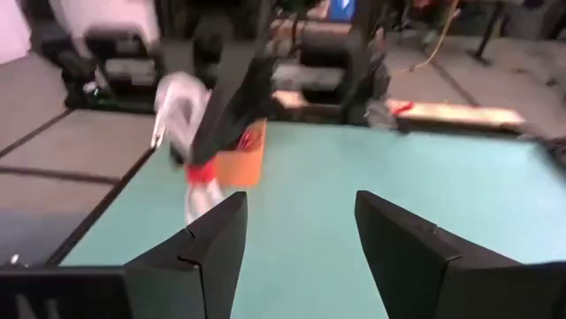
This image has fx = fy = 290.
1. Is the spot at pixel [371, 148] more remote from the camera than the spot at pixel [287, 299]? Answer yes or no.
Yes
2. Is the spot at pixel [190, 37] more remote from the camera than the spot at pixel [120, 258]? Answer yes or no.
No
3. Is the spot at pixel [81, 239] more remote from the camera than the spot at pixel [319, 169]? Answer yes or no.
No
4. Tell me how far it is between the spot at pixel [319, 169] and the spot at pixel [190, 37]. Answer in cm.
35.1
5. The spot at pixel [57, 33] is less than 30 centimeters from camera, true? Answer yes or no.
No
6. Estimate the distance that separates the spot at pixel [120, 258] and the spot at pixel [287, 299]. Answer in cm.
20.4
